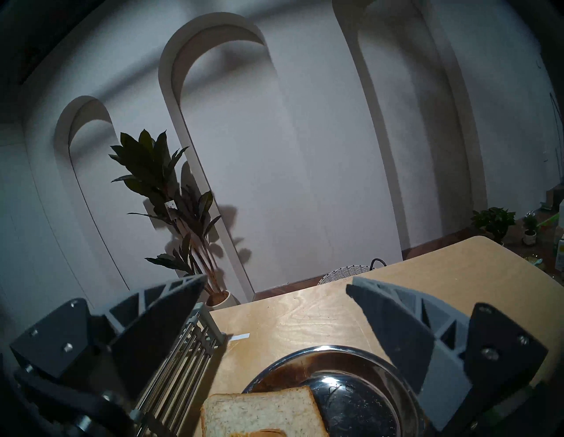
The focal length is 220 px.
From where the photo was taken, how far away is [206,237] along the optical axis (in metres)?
1.655

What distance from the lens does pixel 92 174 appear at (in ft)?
5.764

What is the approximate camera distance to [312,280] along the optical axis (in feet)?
6.107

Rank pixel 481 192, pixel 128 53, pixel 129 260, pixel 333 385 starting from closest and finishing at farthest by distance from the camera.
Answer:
1. pixel 333 385
2. pixel 128 53
3. pixel 481 192
4. pixel 129 260

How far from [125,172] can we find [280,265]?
1587mm

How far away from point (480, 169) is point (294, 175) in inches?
56.54

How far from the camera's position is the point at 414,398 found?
16.4cm

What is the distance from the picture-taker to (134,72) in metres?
1.341

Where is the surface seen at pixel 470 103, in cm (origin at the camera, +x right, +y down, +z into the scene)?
(137.6, -82.8, 124.5)

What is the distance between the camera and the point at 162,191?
1428mm

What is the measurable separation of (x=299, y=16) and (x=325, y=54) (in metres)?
0.317

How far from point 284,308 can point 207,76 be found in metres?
1.759

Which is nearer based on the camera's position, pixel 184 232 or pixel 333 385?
pixel 333 385

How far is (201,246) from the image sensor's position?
1645mm

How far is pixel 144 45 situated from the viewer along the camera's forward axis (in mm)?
1284

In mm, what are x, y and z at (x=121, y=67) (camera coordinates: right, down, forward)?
(-1197, -1152, 1332)

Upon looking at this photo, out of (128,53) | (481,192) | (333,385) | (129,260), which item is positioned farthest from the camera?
(129,260)

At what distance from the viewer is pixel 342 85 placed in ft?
4.305

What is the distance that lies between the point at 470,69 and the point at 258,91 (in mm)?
1588

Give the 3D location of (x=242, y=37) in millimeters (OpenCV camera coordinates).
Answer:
(-273, -1352, 1420)

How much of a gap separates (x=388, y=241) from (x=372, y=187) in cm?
44.0

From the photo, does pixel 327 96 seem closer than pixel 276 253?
Yes

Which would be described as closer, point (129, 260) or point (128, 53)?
point (128, 53)
